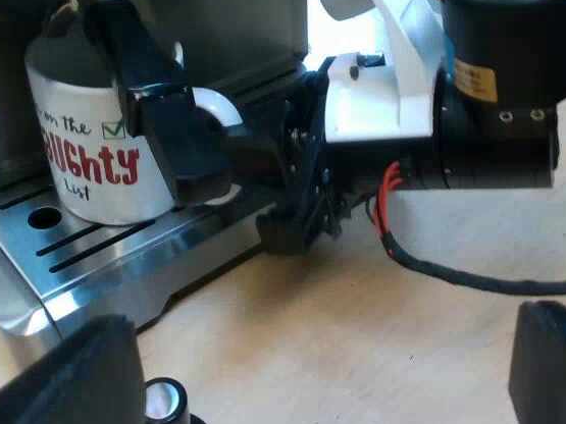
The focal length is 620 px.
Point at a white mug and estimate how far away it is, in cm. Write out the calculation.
Location: (108, 179)
Edge pixels: (41, 36), (128, 223)
Size in the image = √((128 − 41)² + (223 − 36)²) = 206 px
Physical size ≈ 11.3 cm
Depth = focal length × physical size ÷ size in the image = 620 × 11.3 ÷ 206 = 34.0 cm
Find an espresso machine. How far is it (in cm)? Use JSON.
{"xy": [55, 269], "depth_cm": 34.6}
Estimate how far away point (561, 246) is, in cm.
47.6
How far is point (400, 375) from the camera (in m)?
0.38
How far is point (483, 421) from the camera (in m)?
0.36
